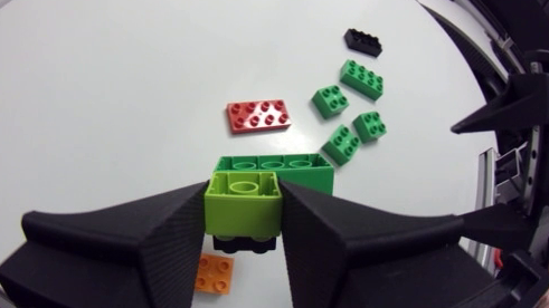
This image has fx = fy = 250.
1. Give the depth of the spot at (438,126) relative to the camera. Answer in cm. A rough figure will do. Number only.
38
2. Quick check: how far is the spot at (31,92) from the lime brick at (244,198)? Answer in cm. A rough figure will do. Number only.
29
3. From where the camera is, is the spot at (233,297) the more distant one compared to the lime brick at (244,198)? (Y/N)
Y
